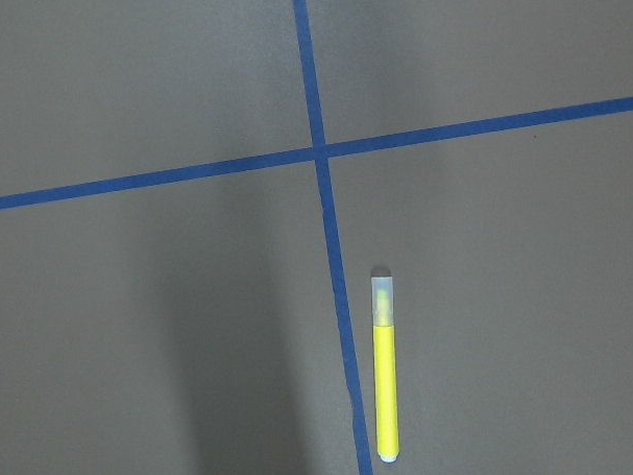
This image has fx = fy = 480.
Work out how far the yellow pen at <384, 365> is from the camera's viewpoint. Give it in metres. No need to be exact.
0.36 metres
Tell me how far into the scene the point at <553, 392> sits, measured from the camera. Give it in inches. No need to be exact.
14 inches
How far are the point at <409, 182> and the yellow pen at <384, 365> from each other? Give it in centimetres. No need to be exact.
14 centimetres
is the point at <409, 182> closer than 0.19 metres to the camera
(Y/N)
N
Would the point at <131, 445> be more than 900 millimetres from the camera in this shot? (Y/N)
N
